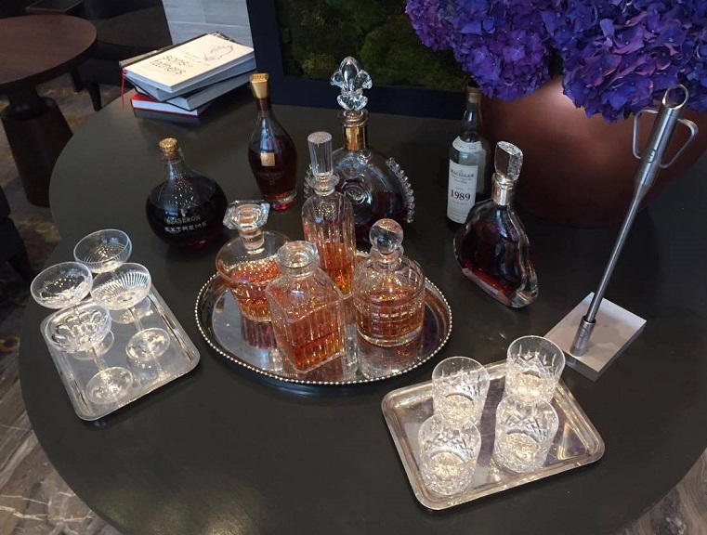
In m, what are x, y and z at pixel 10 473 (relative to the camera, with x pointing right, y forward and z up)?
(-0.79, 1.38, -0.47)

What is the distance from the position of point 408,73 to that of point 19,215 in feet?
5.49

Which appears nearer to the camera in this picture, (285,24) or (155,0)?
(285,24)

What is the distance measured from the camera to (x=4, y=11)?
9.37ft

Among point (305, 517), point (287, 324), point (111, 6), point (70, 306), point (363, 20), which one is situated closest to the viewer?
point (305, 517)

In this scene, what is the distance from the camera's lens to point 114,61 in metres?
2.54

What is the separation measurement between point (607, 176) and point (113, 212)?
2.58 ft

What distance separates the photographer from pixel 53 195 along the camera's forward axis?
1090 mm

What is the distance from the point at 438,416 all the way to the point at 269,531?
0.69ft

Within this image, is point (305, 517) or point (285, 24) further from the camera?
point (285, 24)

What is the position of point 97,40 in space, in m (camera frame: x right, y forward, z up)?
(-0.97, 2.27, 0.86)

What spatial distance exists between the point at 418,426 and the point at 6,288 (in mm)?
1658

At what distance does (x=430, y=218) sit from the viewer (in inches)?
38.0

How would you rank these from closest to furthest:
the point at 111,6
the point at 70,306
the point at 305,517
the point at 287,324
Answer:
the point at 305,517, the point at 287,324, the point at 70,306, the point at 111,6

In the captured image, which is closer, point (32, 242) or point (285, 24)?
point (285, 24)

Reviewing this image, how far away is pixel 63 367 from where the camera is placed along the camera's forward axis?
0.77 m

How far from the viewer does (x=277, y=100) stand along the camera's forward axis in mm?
1281

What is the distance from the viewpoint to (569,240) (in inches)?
35.4

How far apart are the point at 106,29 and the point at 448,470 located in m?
2.56

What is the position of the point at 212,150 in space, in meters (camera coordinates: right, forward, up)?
(-0.28, 1.18, 0.23)

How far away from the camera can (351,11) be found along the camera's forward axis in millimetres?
1098

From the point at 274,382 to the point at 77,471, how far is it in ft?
0.76

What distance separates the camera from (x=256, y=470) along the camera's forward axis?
2.08 feet
